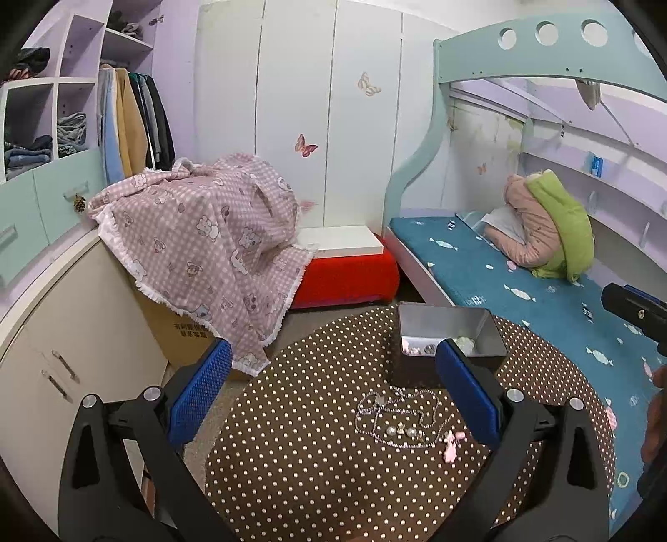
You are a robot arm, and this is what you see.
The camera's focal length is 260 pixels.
less depth (the box at pixel [452, 321] vs the clip at pixel [450, 456]): The clip.
how much farther the point at [330, 191] is than the point at [170, 195]: 83.7 cm.
camera range to the point at [338, 214]: 154.3 cm.
foreground pick, the point at [172, 228] vs the point at [277, 400]: The point at [277, 400].
the point at [294, 351] camera distance: 34.6 cm.
estimated depth of the point at [274, 164]: 132.0 cm.
3D dist the clip at pixel [450, 456] to the point at [274, 164]: 144.0 cm.
